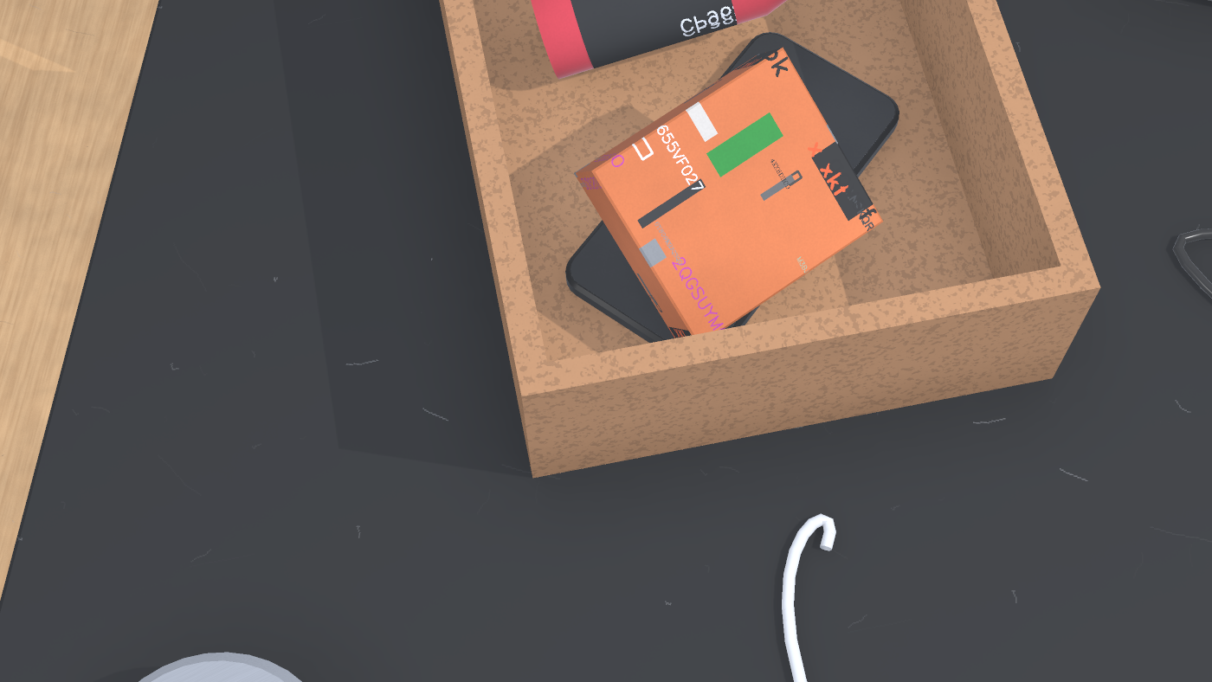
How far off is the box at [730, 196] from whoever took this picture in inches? 24.8
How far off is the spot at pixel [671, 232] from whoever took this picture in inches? 24.7
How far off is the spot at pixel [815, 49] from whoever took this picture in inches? 28.5
